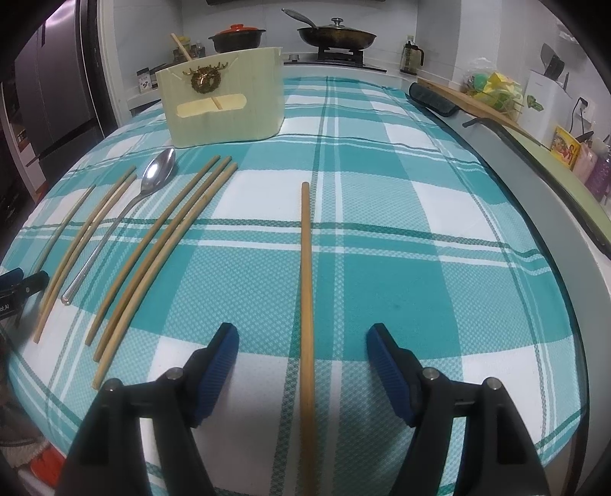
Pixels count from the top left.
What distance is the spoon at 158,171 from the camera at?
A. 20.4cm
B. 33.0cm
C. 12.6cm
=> A.
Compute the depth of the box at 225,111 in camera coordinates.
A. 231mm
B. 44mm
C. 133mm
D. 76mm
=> A.
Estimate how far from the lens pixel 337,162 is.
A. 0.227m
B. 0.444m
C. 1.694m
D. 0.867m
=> A.
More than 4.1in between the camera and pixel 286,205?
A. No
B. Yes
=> B.
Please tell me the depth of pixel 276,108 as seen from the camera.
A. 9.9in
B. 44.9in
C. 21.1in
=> A.
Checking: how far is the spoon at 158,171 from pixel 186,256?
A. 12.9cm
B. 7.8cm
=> A.
